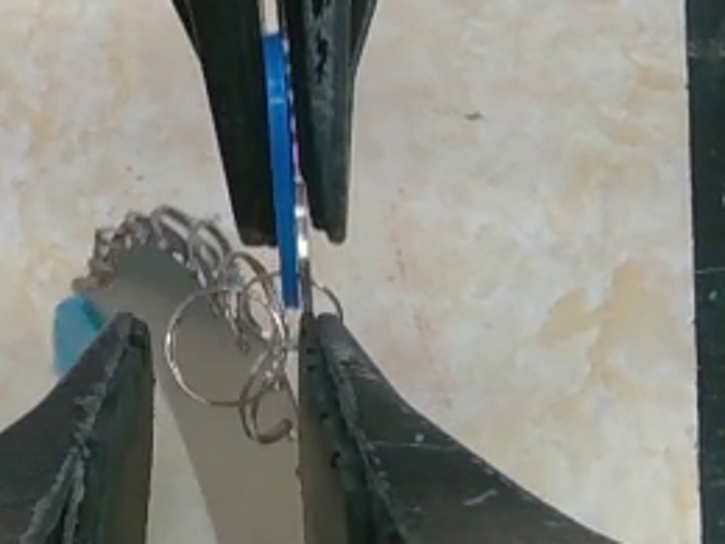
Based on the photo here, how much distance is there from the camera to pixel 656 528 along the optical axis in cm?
34.8

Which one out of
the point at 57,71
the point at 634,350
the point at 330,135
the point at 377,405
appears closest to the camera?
the point at 377,405

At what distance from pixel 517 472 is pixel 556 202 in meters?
0.12

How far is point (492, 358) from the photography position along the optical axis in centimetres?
38.7

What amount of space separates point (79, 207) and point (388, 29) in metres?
0.17

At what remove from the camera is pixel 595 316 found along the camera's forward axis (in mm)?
398

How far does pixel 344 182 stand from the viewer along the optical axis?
162 millimetres

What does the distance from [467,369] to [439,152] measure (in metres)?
0.10

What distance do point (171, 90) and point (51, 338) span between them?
0.14 m

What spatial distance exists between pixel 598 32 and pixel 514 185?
0.10 metres

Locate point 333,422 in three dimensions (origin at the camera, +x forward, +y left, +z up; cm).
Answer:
(11.3, 0.3, -1.5)

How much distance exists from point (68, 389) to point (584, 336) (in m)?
0.30

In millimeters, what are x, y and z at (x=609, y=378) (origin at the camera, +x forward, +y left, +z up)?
(382, -82, -35)

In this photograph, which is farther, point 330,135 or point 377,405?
point 330,135

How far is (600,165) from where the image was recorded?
445 millimetres

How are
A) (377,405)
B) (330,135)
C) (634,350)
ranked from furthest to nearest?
(634,350)
(330,135)
(377,405)

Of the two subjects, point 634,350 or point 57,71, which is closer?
point 634,350

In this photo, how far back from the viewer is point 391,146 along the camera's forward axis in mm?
453

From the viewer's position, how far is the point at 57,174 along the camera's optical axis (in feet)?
1.46

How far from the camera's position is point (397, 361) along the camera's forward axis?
15.21 inches

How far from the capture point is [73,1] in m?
0.52

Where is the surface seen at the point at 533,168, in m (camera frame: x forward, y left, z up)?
(0.444, -0.067, 0.042)
